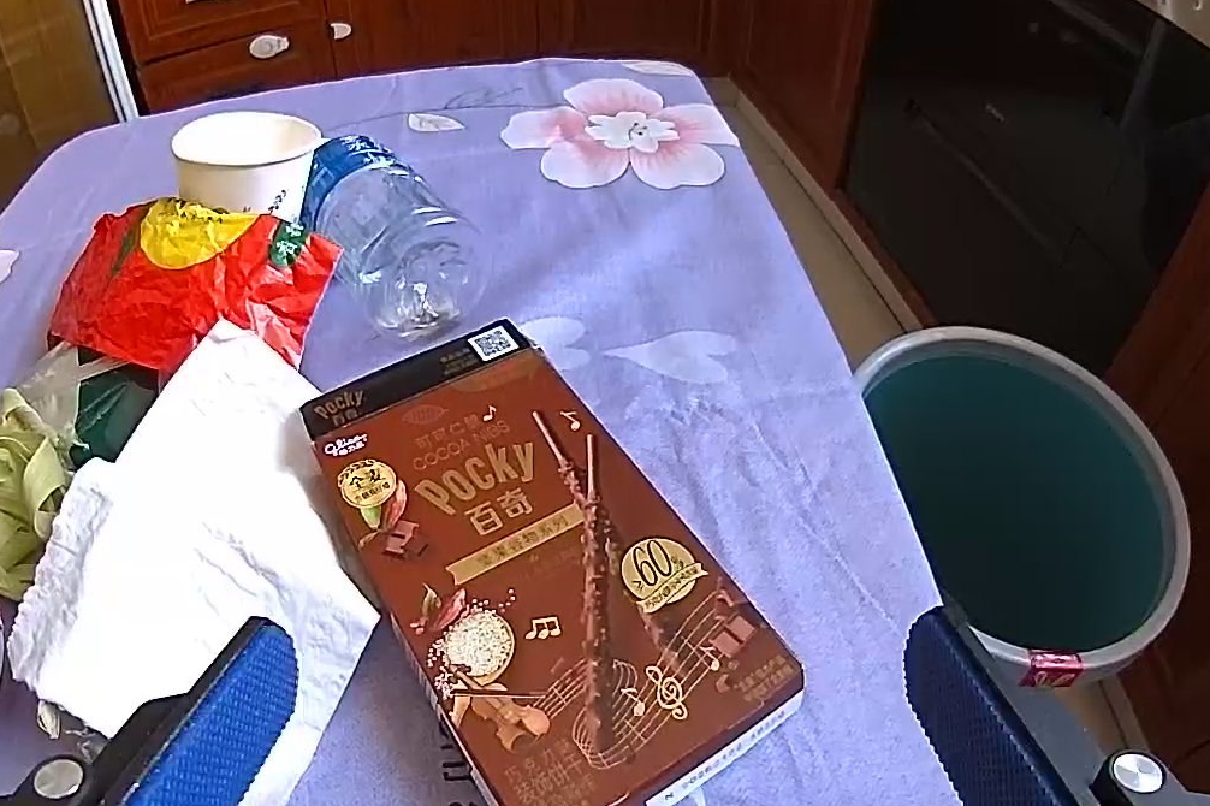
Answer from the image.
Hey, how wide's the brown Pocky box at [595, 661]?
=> Approx. 3.9 in
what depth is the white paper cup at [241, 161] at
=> Approx. 11.0 in
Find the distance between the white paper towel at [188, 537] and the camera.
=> Approx. 8.5 in
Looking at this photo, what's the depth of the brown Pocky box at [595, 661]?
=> Approx. 8.5 in
